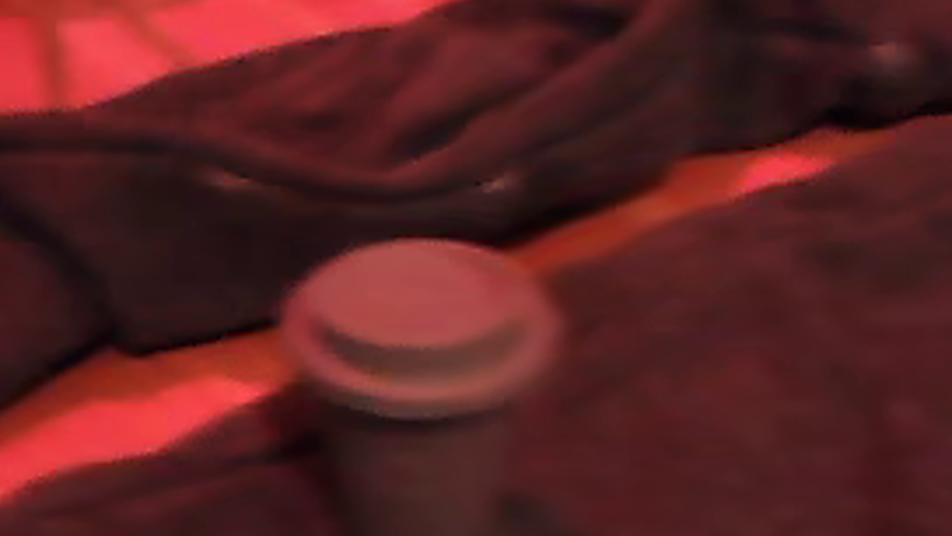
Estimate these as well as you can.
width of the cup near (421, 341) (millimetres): 32
